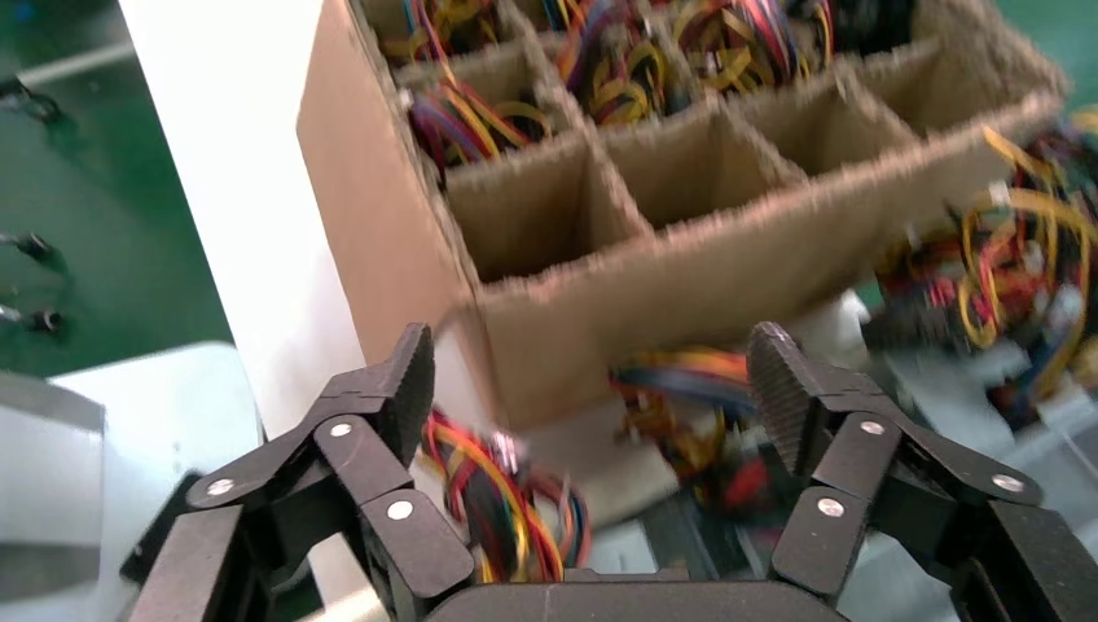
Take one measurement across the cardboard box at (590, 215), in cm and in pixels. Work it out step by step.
Actual size ≈ 41.7 cm
Opposite edges: (321, 215), (941, 215)
Size in pixels = 941 − 321 = 620 px
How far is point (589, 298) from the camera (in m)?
0.287
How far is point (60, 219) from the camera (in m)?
1.517
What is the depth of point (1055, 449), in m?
0.440
